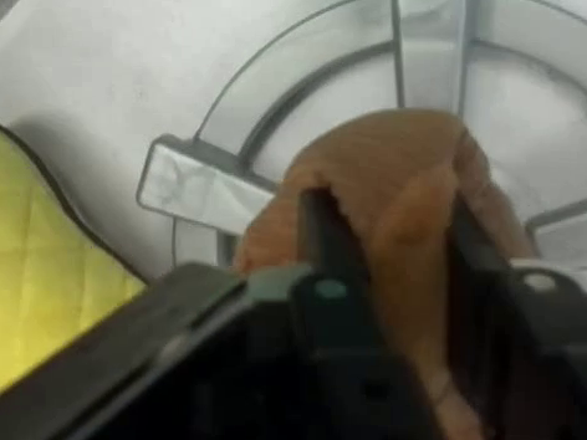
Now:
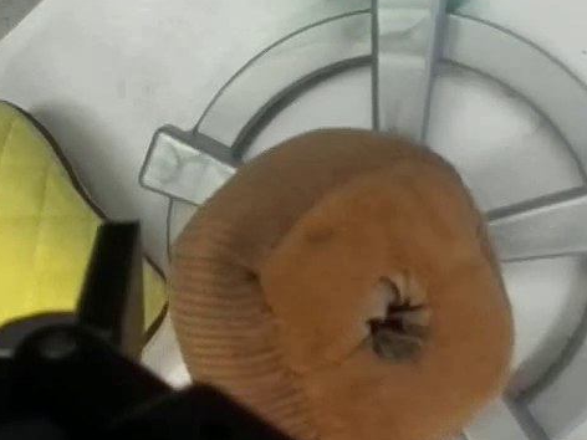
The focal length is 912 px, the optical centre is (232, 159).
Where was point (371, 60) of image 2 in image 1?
[393, 46]
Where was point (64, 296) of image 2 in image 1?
[55, 339]
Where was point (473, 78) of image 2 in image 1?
[511, 61]
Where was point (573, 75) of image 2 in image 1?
out of view
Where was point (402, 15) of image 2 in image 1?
out of view
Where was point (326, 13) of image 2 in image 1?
out of view
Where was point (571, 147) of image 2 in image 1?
out of view
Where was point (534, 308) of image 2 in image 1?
out of view
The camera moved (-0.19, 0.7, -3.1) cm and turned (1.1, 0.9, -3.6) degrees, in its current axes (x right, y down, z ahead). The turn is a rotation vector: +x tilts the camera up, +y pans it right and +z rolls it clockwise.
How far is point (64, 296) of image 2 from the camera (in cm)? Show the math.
Same point in image 1: (55, 339)
Lens distortion: small
Without the rotation = (55, 339) rotated by (-1.1, -0.9, 3.6) degrees = (28, 346)
Parallax in y = 346 - 296 = 50 px
Pixels from centre = 346 - 159 = 187 px
Depth = (focal length × move down - pixels from centre × move ahead) / parallax = (912 × 0.7 - 187 × (-3.1)) / 50 = (638.4 - (-579.7)) / 50 = 1218.1 / 50 = 24.4 cm
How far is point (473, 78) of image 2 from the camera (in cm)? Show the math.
Same point in image 1: (511, 61)
Lens distortion: small
Without the rotation = (511, 61) rotated by (-1.1, -0.9, 3.6) degrees = (500, 96)
Parallax in x = 500 - 473 = 27 px
Pixels from centre = 500 - 232 = 268 px
Depth = (focal length × move right - pixels from centre × move ahead) / parallax = (912 × (-0.19) - 268 × (-3.1)) / 27 = (-173.28 - (-830.8)) / 27 = 657.52 / 27 = 24.4 cm
